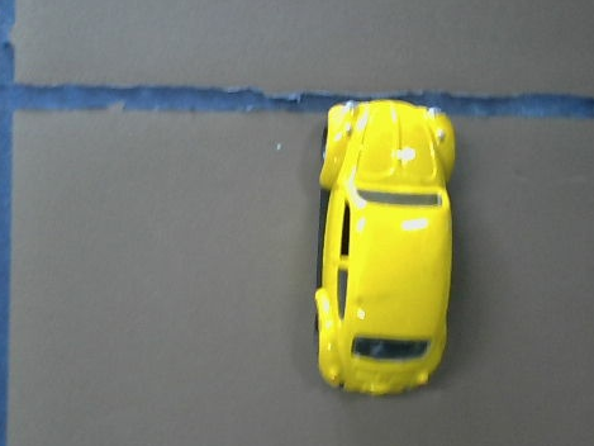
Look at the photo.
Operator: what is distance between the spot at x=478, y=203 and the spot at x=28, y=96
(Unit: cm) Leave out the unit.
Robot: 18.1
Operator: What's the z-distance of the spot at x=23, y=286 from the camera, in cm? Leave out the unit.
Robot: 22.1
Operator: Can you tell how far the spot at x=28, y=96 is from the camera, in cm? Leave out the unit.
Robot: 22.3
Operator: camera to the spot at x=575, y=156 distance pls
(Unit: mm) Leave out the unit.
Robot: 243
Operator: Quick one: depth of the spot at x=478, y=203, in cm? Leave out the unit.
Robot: 23.9
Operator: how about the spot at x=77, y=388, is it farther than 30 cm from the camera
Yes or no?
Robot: No.
